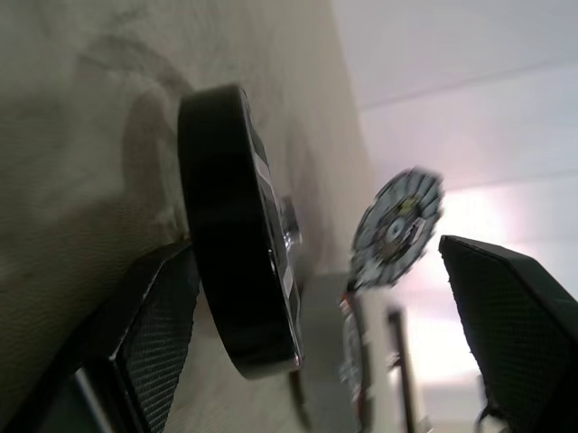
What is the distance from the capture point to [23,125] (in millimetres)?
67

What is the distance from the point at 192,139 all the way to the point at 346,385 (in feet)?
0.501

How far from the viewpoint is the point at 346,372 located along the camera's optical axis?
0.595ft

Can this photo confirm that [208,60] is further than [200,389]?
Yes

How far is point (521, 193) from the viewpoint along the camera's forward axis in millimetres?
892

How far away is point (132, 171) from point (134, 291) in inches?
1.42

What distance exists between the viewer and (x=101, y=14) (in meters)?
0.087

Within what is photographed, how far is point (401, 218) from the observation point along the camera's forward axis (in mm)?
240

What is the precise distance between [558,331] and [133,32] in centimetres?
11.8

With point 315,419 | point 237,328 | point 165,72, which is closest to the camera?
point 237,328

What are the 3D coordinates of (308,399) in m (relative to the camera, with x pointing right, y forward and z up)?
(0.012, 0.184, -0.093)

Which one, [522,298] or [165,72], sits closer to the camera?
[522,298]

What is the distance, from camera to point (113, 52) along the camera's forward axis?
9.0 centimetres

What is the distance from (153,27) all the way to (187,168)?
0.180 ft

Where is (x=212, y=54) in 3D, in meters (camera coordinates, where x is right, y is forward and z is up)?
(-0.028, 0.139, 0.064)

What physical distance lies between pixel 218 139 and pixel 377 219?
0.541 ft

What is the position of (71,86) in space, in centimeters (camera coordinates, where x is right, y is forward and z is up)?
(-4.6, 7.7, 2.9)

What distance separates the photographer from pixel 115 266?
0.266 feet

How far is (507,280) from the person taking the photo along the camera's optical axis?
0.072 meters

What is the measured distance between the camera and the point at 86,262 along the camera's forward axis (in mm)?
74

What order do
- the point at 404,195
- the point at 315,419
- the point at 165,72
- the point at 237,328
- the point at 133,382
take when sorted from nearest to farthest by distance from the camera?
1. the point at 133,382
2. the point at 237,328
3. the point at 165,72
4. the point at 315,419
5. the point at 404,195

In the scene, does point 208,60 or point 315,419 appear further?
point 315,419
